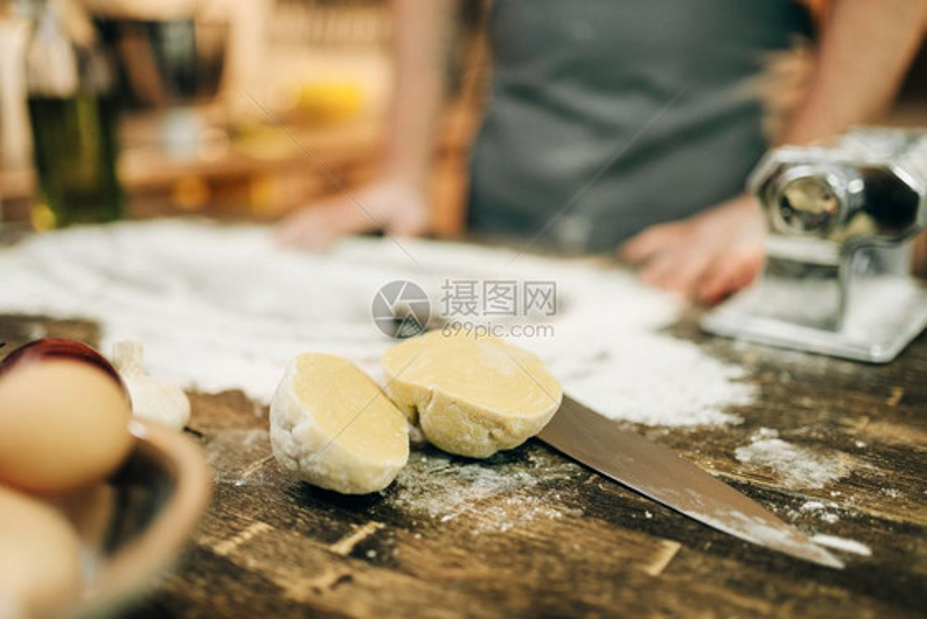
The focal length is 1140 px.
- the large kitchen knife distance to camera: 49.3 cm.
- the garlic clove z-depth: 52.9 cm.
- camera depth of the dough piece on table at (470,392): 49.7 cm.
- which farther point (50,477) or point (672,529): Point (672,529).
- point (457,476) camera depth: 50.2 cm.
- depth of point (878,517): 47.7 cm.
